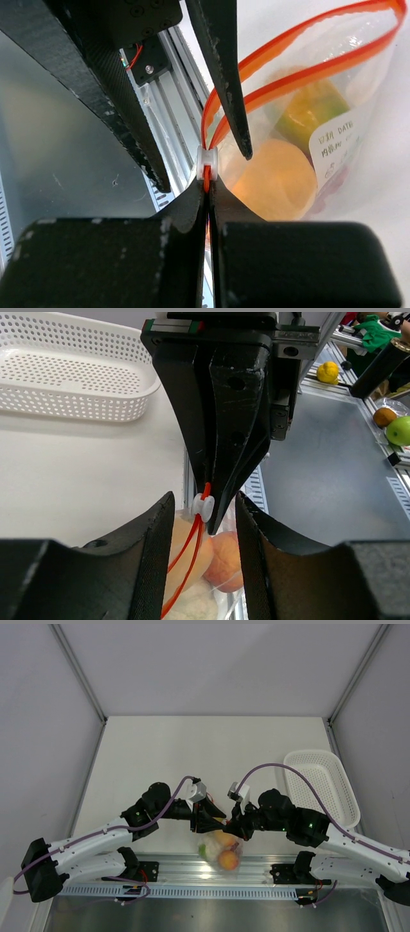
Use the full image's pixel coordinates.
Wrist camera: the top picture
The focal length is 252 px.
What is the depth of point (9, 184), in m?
0.54
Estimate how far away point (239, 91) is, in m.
0.11
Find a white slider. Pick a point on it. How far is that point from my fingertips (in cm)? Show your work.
Where the fingertips would meet: at (205, 184), depth ≈ 14.9 cm
White slider: at (206, 163), depth ≈ 13.1 cm
Forward = object depth - fingertip depth = 13.1 - 14.9 = -1.8 cm
Right of the fingertips ≈ 0.1 cm
Down from the fingertips ≈ -1.3 cm
Distance = √(forward² + right² + down²) = √((-1.8)² + 0.1² + (-1.3)²) = 2.2 cm
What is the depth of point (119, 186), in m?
0.44
